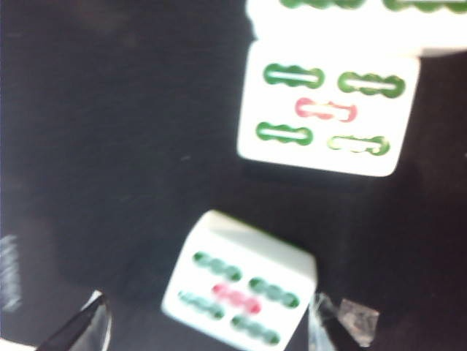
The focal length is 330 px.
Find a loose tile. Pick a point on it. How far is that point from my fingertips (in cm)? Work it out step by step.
Where the fingertips would meet: at (207, 309), depth ≈ 9.5 cm
Loose tile: at (239, 287), depth ≈ 10.9 cm
Ahead = object depth - fingertip depth = 10.9 - 9.5 = 1.4 cm
Right of the fingertips ≈ 0.9 cm
Down from the fingertips ≈ -0.1 cm
Straight-line distance = sqrt(ahead^2 + right^2 + down^2) = sqrt(1.4^2 + 0.9^2 + (-0.1)^2) = 1.7 cm
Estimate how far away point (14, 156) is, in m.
0.138
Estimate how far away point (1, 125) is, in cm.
13.5
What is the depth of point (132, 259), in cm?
14.0
